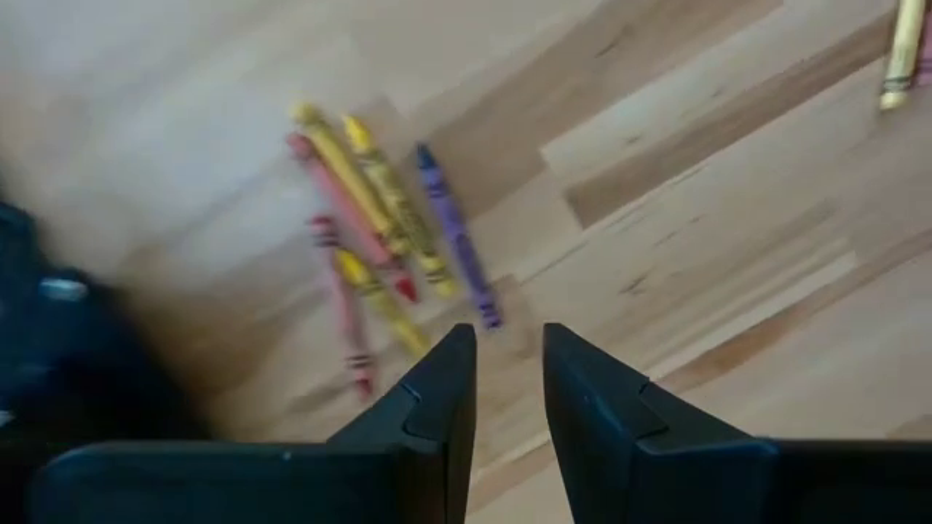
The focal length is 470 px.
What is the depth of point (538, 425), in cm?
24.5
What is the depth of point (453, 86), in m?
0.212
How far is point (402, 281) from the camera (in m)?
0.225
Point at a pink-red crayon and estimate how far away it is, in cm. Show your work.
Location: (383, 259)
Edge pixels: (290, 134), (416, 302)
Size in the image = √((416 - 290)² + (302 - 134)²) = 210 px
Actual size ≈ 9.6 cm
Distance from the camera = focal length · actual size / size in the image = 470 · 9.6 / 210 = 21.5 cm
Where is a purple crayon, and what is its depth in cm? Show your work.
Location: (431, 175)
Edge pixels: (417, 145), (497, 326)
Size in the image = √((497 - 417)² + (326 - 145)²) = 198 px
Actual size ≈ 9.4 cm
Distance from the camera = focal length · actual size / size in the image = 470 · 9.4 / 198 = 22.3 cm
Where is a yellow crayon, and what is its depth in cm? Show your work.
Location: (373, 162)
Edge pixels: (347, 116), (450, 294)
Size in the image = √((450 - 347)² + (294 - 116)²) = 206 px
Actual size ≈ 9.4 cm
Distance from the camera = focal length · actual size / size in the image = 470 · 9.4 / 206 = 21.4 cm
